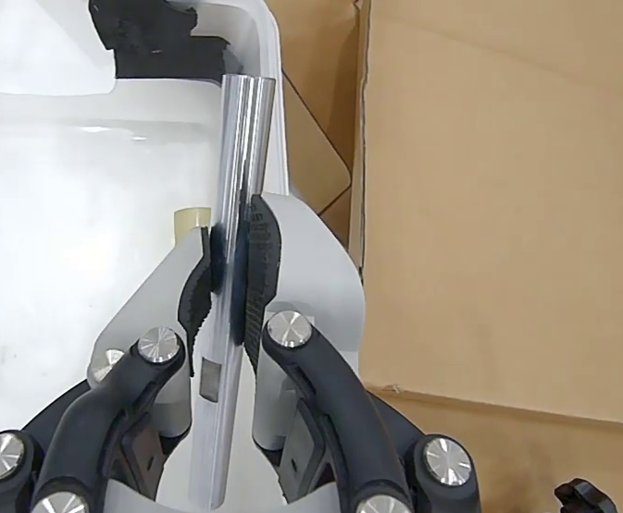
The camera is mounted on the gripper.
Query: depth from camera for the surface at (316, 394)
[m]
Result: 0.081
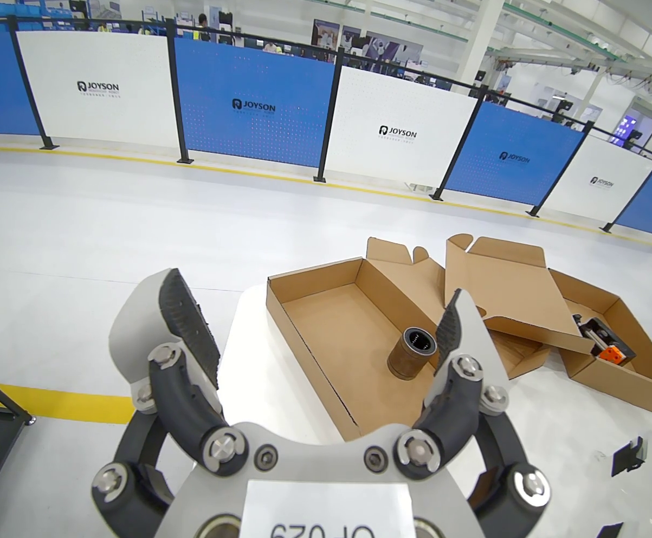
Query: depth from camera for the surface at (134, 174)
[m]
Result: 2.090
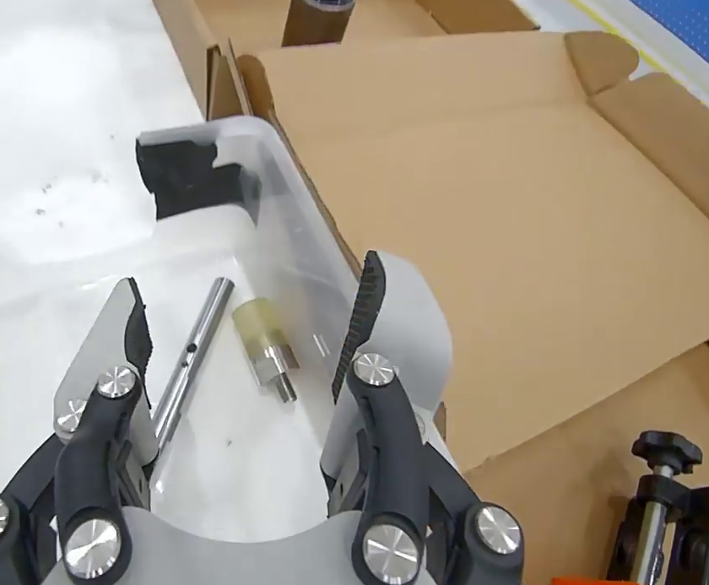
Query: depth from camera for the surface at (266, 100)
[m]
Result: 0.230
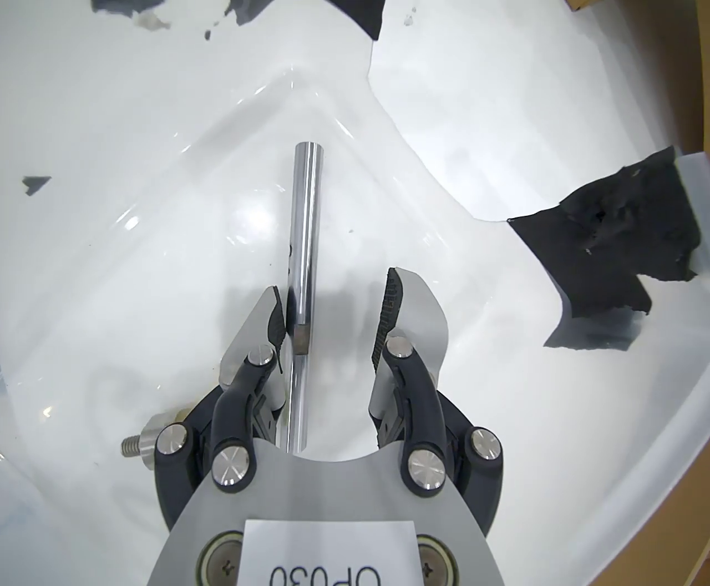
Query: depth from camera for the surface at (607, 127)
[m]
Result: 0.152
